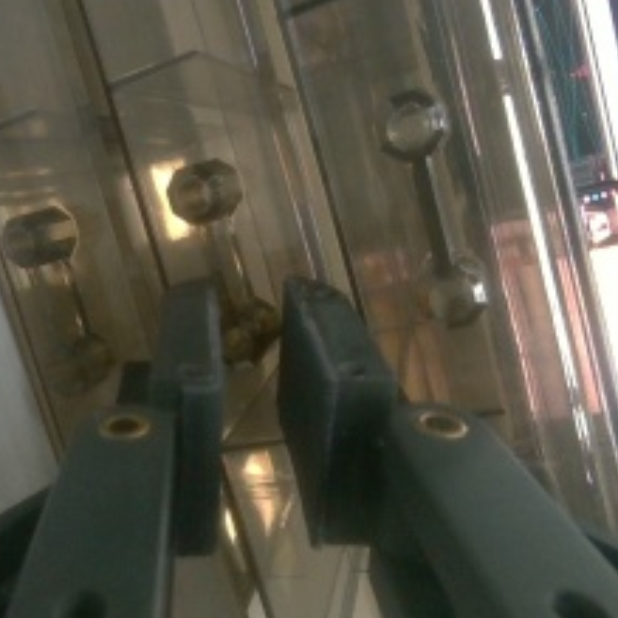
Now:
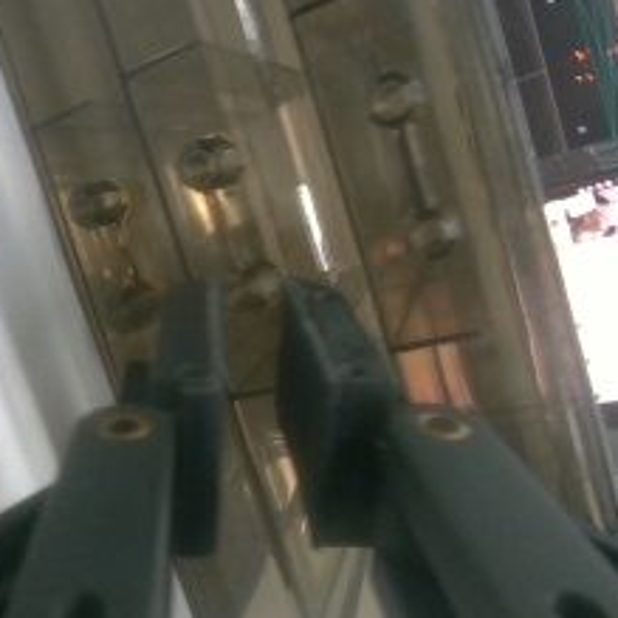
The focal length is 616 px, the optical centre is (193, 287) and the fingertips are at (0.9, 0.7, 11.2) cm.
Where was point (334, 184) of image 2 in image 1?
[329, 223]
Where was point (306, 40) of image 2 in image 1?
[298, 49]
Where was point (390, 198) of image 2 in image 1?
[401, 246]
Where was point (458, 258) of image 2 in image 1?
[485, 326]
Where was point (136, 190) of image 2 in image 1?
[89, 220]
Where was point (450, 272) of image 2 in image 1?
[473, 342]
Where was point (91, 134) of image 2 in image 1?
[35, 150]
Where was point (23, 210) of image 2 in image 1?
out of view
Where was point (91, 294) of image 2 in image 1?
[32, 345]
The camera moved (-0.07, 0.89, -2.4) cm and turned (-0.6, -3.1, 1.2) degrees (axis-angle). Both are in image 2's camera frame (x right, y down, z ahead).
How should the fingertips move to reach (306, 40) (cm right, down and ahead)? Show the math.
In image 1: (298, 49)
Lens distortion: small
Without the rotation = (298, 49) rotated by (0.6, 3.1, -1.2) degrees = (328, 36)
Shift in x = 328 − 306 = 22 px
Pixels from centre = 328 − 193 = 135 px
Depth = (focal length × move right − pixels from centre × move ahead) ÷ shift = (616 × (-0.07) − 135 × (-2.4)) ÷ 22 = (-43.12 − (-324)) ÷ 22 = 280.88 ÷ 22 = 12.8 cm
Right of the camera = (x − centre x) × depth ÷ focal length = (306 − 193) × 12.8 ÷ 616 = 2.3 cm
Down from the camera = (y − centre y) × depth ÷ focal length = (40 − 287) × 12.8 ÷ 616 = -5.1 cm
From the fingertips = (right, down, depth) − fingertips = (2.3, -5.1, 12.8) − (0.9, 0.7, 11.2) = (1.4, -5.8, 1.6) cm
Between the fingers? no
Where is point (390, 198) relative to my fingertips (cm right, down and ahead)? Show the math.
In image 1: (401, 246)
Lens distortion: small
Without the rotation = (401, 246) rotated by (0.6, 3.1, -1.2) degrees = (438, 234)
Shift in x = 438 − 390 = 48 px
Pixels from centre = 438 − 193 = 245 px
Depth = (focal length × move right − pixels from centre × move ahead) ÷ shift = (616 × (-0.07) − 245 × (-2.4)) ÷ 48 = (-43.12 − (-588)) ÷ 48 = 544.88 ÷ 48 = 11.4 cm
Right of the camera = (x − centre x) × depth ÷ focal length = (390 − 193) × 11.4 ÷ 616 = 3.6 cm
Down from the camera = (y − centre y) × depth ÷ focal length = (198 − 287) × 11.4 ÷ 616 = -1.6 cm
From the fingertips = (right, down, depth) − fingertips = (3.6, -1.6, 11.4) − (0.9, 0.7, 11.2) = (2.7, -2.3, 0.2) cm
Between the fingers? no
